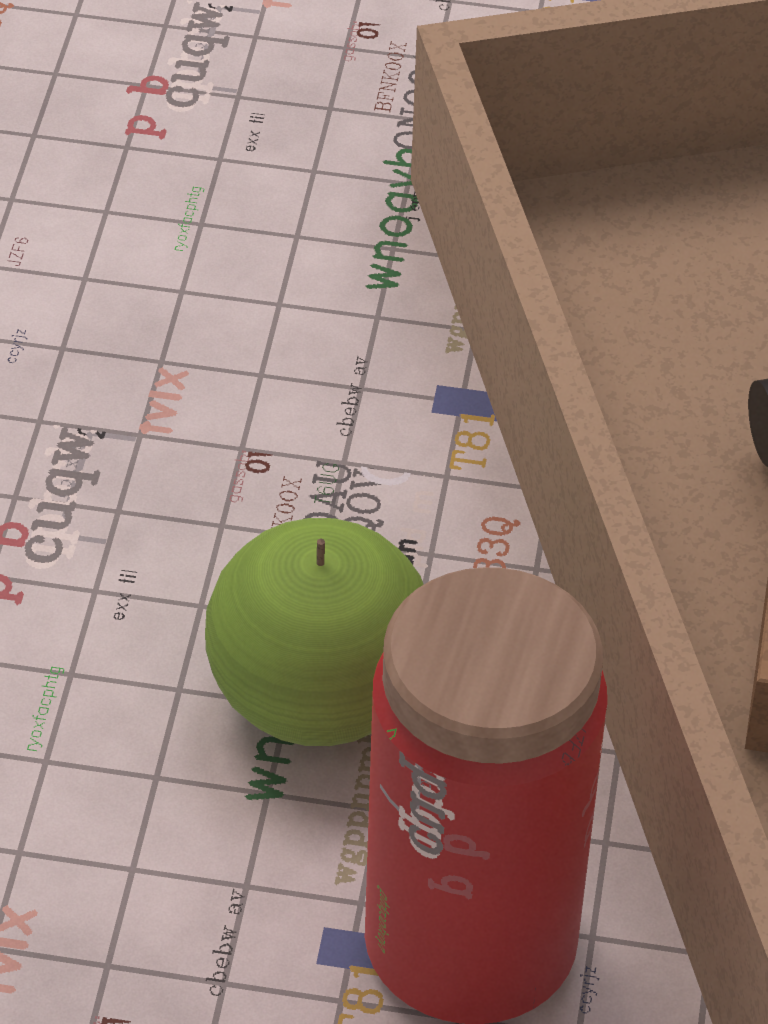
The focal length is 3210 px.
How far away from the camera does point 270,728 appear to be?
1.008 meters

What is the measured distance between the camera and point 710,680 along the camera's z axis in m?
1.052

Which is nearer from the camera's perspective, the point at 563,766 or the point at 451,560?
the point at 563,766

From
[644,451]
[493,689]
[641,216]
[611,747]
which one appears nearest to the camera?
[493,689]

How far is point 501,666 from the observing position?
0.872 m

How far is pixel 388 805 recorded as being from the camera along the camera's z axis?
2.959 feet

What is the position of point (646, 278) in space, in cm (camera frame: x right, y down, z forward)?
(9.6, -8.5, 117.5)

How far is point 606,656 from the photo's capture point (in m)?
1.026

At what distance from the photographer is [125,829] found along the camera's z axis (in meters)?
1.011

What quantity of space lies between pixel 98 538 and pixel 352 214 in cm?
18.3

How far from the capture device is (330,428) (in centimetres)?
112.6

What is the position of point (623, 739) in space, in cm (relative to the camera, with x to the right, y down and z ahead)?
(7.6, 7.2, 102.2)

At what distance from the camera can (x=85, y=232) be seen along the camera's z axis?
1189 mm

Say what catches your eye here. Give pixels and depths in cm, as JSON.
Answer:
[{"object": "jar", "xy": [482, 793], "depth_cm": 87.3}]

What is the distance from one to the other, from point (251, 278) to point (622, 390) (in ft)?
0.474

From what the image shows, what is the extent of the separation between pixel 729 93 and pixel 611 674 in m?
0.279

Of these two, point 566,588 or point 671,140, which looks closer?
point 566,588

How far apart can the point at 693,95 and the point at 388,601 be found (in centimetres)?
29.5
